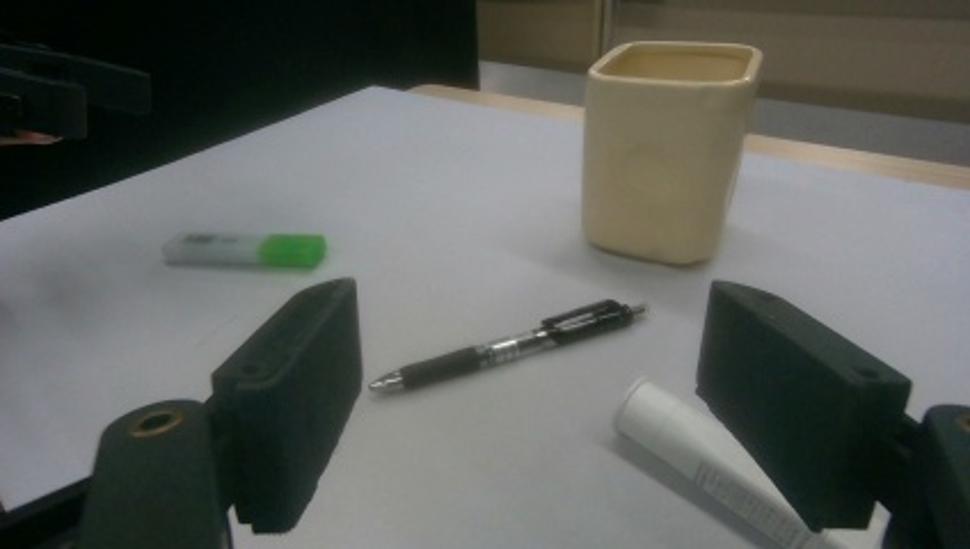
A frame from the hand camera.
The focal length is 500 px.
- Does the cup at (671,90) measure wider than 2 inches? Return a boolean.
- true
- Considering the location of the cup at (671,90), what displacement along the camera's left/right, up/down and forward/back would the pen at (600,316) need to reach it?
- 1.2 inches right / 4.4 inches up / 0.7 inches back
